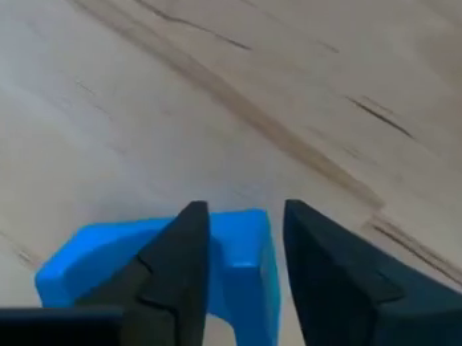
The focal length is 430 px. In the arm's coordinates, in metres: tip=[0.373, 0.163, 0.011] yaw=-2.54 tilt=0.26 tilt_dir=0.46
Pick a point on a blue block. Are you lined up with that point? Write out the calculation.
Blue block: pixel (244, 252)
Spot straight below the gripper: (250, 218)
Offset right in the picture: about 0.000 m
Offset up in the picture: about -0.004 m
Picture right, in the arm's axes = (cos(yaw), sin(yaw)) = (cos(-2.54), sin(-2.54)) = (-0.824, -0.566)
Picture up, in the arm's axes = (-sin(yaw), cos(yaw)) = (0.566, -0.824)
Move = offset right * picture right + offset up * picture up = 0.000 * (-0.824, -0.566) + (-0.004) * (0.566, -0.824) = (-0.002, 0.003) m
New position = tip + move = (0.373, 0.163) + (-0.002, 0.003) = (0.371, 0.166) m
Distance to move = sqrt((-0.002)^2 + 0.003^2) = 0.004 m
Lined up (within 0.02 m)? 0.004 < 0.02, so yes
